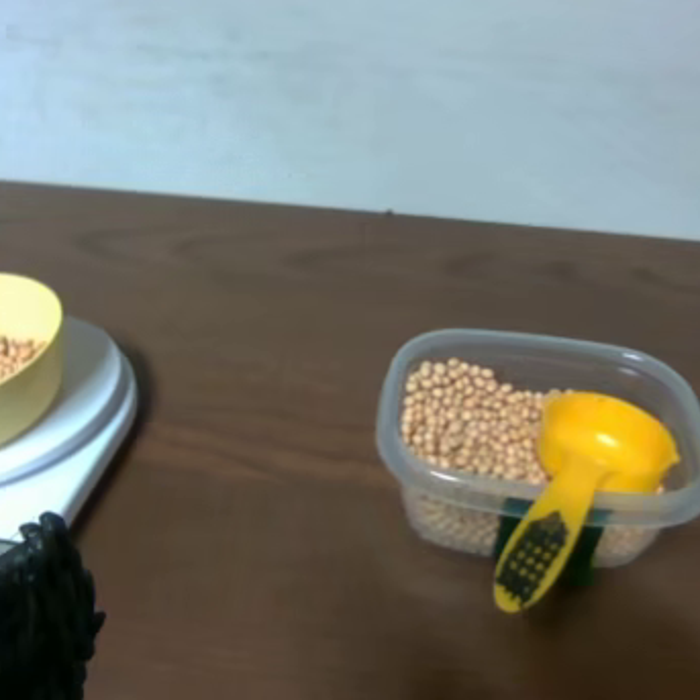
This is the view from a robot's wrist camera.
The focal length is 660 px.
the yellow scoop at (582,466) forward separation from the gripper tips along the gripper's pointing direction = 0.171 metres
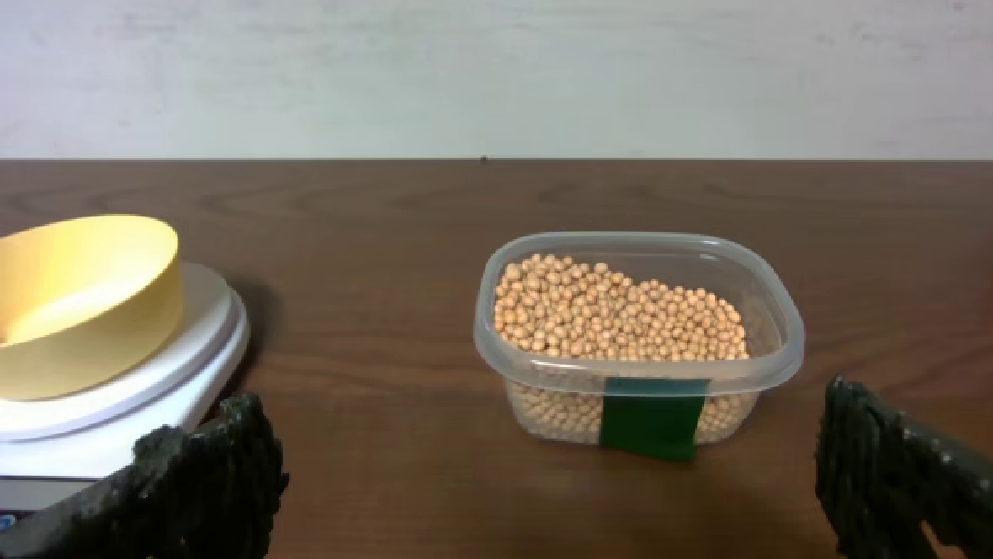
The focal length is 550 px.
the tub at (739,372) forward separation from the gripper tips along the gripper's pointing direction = 0.123 metres
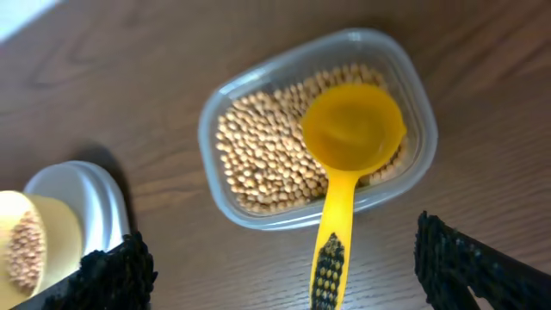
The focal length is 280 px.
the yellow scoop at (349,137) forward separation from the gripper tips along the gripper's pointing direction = 0.111 metres
